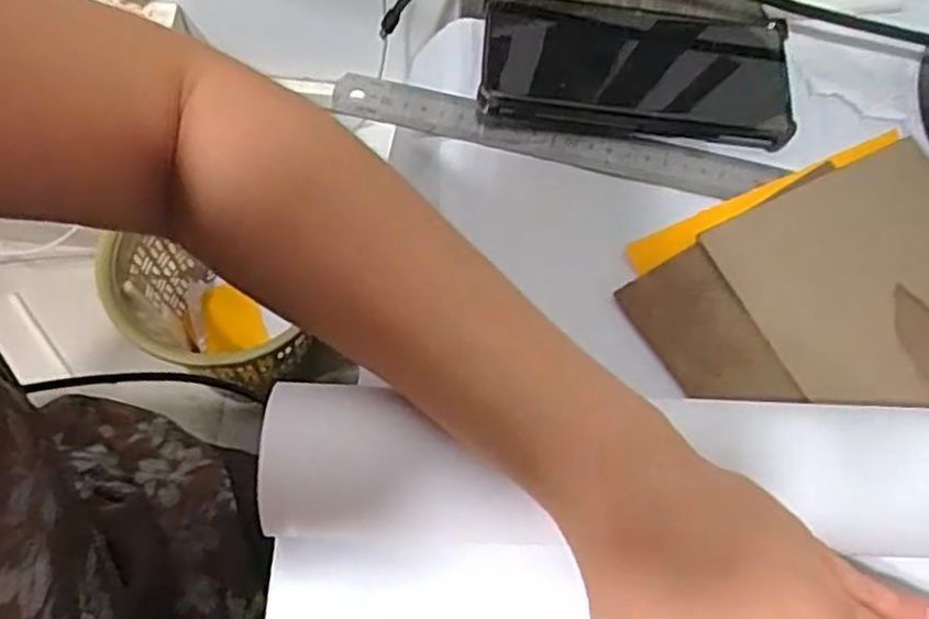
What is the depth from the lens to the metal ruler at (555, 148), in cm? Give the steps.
Edge pixels: (332, 90), (758, 186)
True span across the line of sight: about 23.0 cm
Span in pixels = sqrt((758 - 332)^2 + (186 - 90)^2) = 437 px
Focal length: about 790 px
Distance = focal length * true span / span in pixels = 790 * 23.0 / 437 = 41.6 cm
